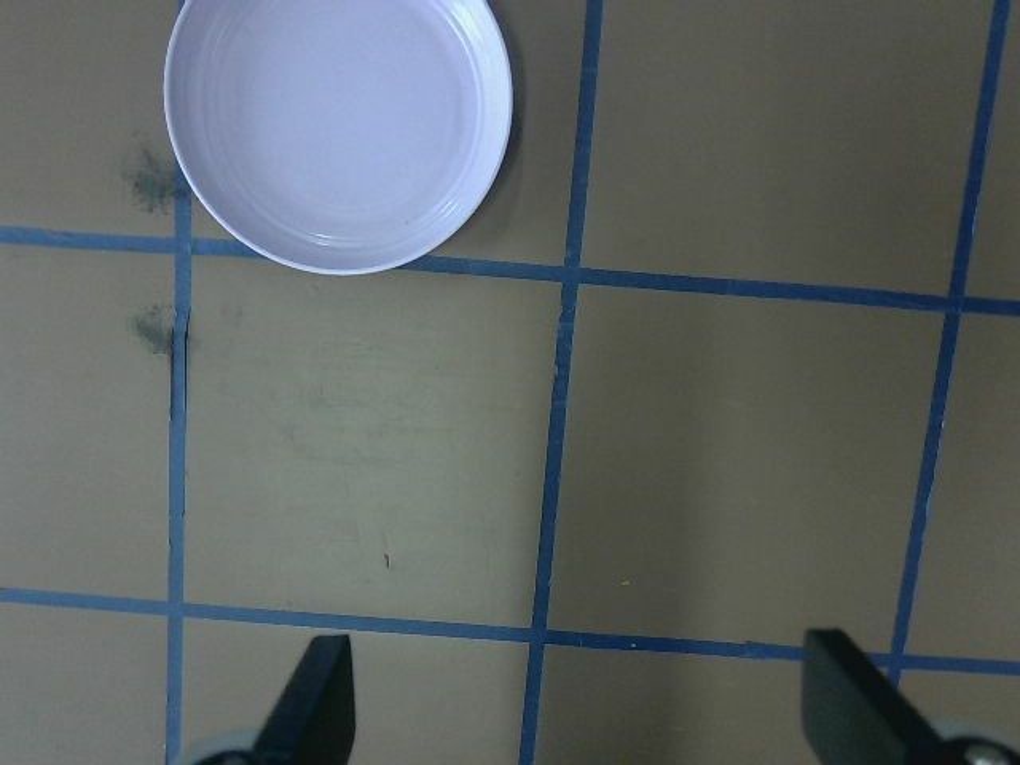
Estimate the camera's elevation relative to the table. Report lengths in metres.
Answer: 0.460
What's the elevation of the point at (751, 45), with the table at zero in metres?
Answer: 0.000
